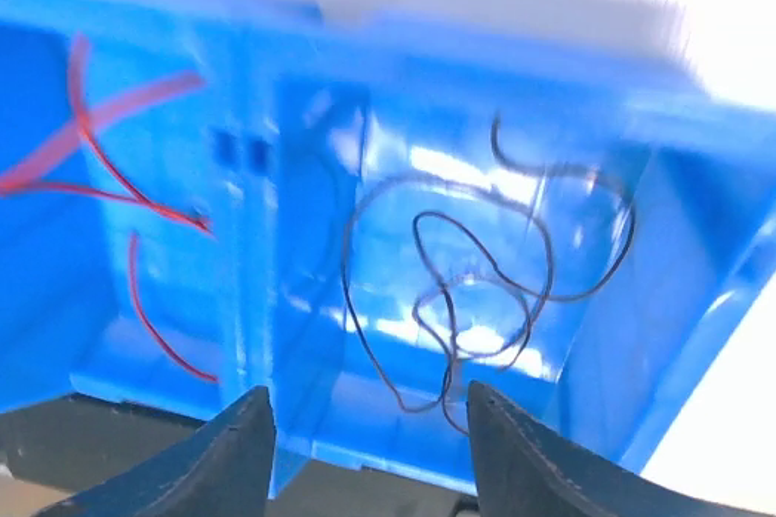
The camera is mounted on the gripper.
Query: How far must the end effector move forward until its tips are level with the three-compartment blue tray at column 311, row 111? Answer in cm. Answer in JSON.
Result: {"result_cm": 9.1}
Query: Sideways, where's the three-compartment blue tray compared to the fingertips? Answer in cm. Answer in JSON. Count left as positive.
Result: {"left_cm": 1.9}
